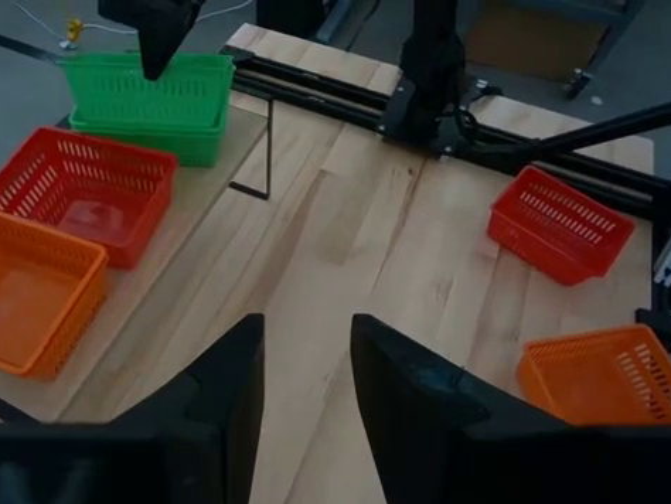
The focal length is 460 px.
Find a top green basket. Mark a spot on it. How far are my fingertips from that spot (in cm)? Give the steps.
Where the fingertips would meet: at (315, 339), depth ≈ 11.0 cm
Top green basket: at (121, 99), depth ≈ 45.1 cm
Ahead = object depth − fingertip depth = 45.1 − 11.0 = 34.1 cm
Right of the fingertips ≈ -16.1 cm
Down from the fingertips ≈ -17.6 cm
Straight-line distance = √(ahead² + right² + down²) = √(34.1² + (-16.1)² + (-17.6)²) = 41.6 cm
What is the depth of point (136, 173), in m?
0.470
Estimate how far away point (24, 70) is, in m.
2.188
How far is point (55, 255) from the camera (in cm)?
40.2
